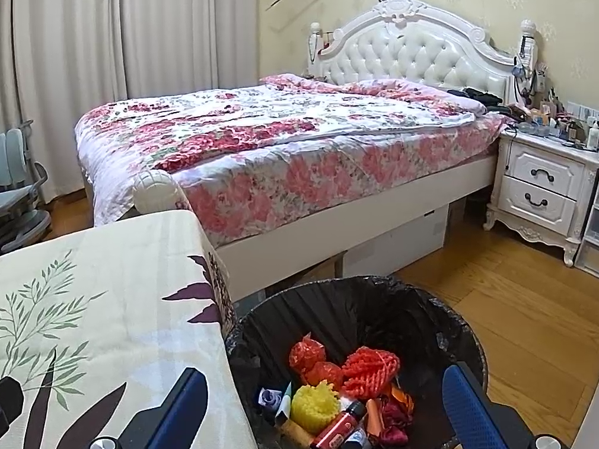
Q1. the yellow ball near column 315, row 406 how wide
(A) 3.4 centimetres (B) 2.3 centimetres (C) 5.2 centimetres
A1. (C) 5.2 centimetres

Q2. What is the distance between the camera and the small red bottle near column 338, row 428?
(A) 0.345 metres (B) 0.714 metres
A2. (A) 0.345 metres

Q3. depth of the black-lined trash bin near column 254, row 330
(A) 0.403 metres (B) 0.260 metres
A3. (A) 0.403 metres

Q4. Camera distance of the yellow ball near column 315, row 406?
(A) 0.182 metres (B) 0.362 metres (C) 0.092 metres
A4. (B) 0.362 metres

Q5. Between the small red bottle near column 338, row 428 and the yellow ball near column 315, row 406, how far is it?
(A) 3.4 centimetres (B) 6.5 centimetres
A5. (A) 3.4 centimetres

